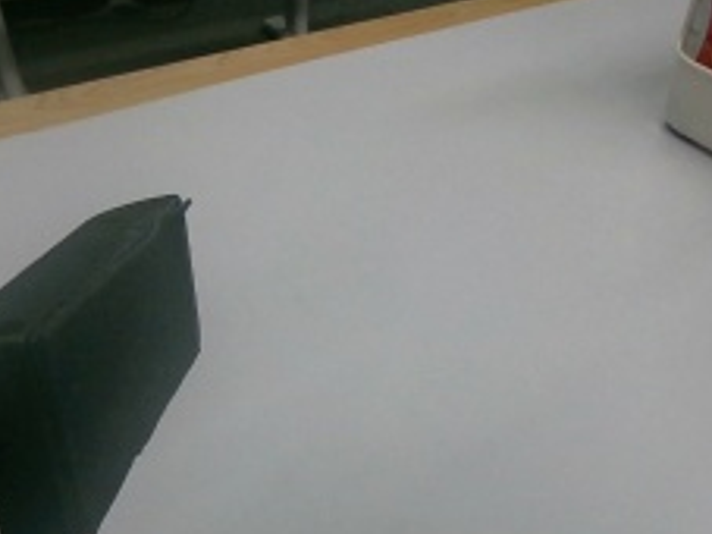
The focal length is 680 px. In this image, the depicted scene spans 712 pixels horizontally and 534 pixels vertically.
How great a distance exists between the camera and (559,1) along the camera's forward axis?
597 mm

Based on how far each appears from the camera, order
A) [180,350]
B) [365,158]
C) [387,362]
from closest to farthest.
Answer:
[180,350] → [387,362] → [365,158]

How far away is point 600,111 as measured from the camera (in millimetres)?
435

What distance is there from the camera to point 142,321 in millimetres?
86

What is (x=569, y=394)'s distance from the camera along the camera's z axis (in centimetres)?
25.7

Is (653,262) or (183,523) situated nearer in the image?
(183,523)

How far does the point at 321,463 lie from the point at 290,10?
6.064ft

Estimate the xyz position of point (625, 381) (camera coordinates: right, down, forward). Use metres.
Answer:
(0.108, 0.046, 0.262)

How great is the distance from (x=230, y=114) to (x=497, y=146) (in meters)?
0.16

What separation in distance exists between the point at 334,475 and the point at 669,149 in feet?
0.99

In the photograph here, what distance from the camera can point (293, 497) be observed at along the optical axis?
0.725ft

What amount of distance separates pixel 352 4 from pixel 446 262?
83.62 inches

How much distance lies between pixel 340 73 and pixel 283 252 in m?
0.19

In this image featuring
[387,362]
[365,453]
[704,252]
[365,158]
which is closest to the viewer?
[365,453]

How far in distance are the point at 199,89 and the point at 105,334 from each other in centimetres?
37.4

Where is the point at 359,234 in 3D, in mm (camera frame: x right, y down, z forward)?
(2, -16, 327)

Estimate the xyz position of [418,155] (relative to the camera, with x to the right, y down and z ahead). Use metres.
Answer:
(0.036, -0.062, 0.381)

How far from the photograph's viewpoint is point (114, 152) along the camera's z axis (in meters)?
0.37

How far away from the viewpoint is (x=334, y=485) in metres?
0.22

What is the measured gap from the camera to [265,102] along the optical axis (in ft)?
1.38

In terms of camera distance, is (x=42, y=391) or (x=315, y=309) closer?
(x=42, y=391)

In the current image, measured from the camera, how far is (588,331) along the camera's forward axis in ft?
0.93

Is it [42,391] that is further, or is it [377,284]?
[377,284]
